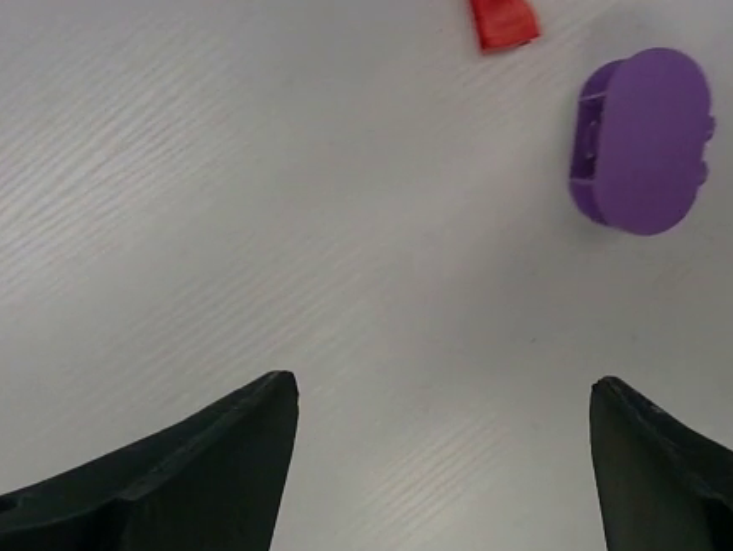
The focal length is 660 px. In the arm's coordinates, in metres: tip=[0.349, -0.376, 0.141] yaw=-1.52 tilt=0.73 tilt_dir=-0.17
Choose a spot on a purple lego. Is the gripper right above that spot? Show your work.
Purple lego: pixel (644, 127)
Spot straight below the gripper: (394, 308)
Error right in the picture ≈ 0.083 m
Error up in the picture ≈ 0.067 m
Picture right, in the arm's axes = (cos(yaw), sin(yaw)) = (cos(-1.52), sin(-1.52)) = (0.051, -0.999)
Picture up, in the arm's axes = (-sin(yaw), cos(yaw)) = (0.999, 0.051)
Move = error right × picture right + error up × picture up = 0.083 × (0.051, -0.999) + 0.067 × (0.999, 0.051) = (0.071, -0.080) m
New position = tip + move = (0.349, -0.376) + (0.071, -0.080) = (0.420, -0.456) m
Length of the move = √(0.071² + (-0.080)²) = 0.107 m
Lined up (within 0.02 m)? 0.107 ≥ 0.02, so no
